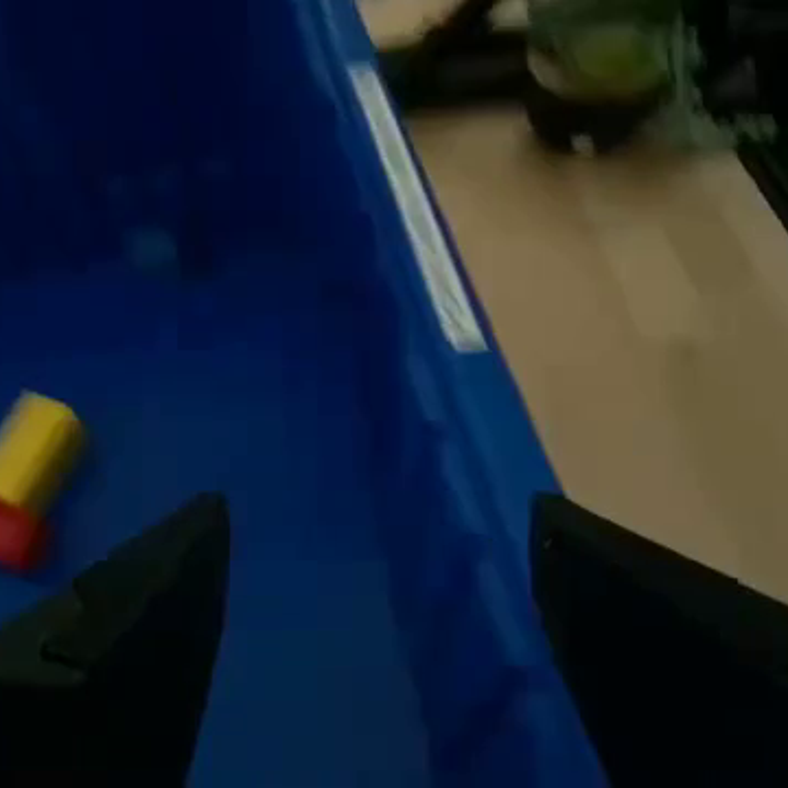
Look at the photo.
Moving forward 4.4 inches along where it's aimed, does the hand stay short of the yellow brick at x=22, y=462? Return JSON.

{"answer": true}

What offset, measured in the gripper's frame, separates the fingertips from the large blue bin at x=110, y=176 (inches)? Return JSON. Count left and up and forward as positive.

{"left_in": 5.4, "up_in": 1.5, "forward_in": 13.3}

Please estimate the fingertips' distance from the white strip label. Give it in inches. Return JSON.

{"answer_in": 5.3}

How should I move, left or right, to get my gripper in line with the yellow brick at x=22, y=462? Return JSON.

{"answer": "left"}

